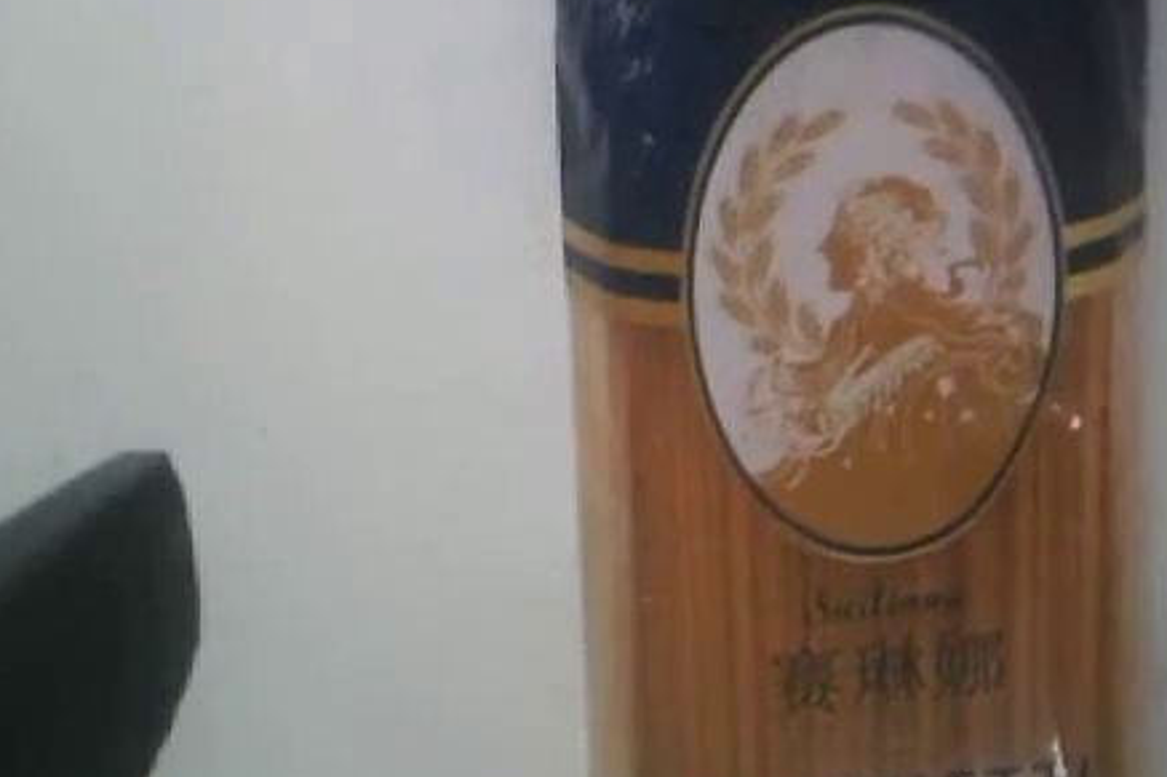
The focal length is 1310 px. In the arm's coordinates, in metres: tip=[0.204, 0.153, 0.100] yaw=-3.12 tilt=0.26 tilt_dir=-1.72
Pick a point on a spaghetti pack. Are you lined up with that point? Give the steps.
Spaghetti pack: pixel (842, 329)
Where the gripper would land: (701, 422)
Error right in the picture ≈ 0.019 m
Error up in the picture ≈ 0.014 m
Picture right, in the arm's axes = (cos(yaw), sin(yaw)) = (cos(-3.12), sin(-3.12)) = (-1.000, -0.022)
Picture up, in the arm's axes = (-sin(yaw), cos(yaw)) = (0.022, -1.000)
Move = error right × picture right + error up × picture up = 0.019 × (-1.000, -0.022) + 0.014 × (0.022, -1.000) = (-0.019, -0.014) m
Goal = tip + move = (0.204, 0.153) + (-0.019, -0.014) = (0.185, 0.139) m
Length of the move = √((-0.019)² + (-0.014)²) = 0.024 m
Lined up (within 0.02 m)? 0.024 ≥ 0.02, so no
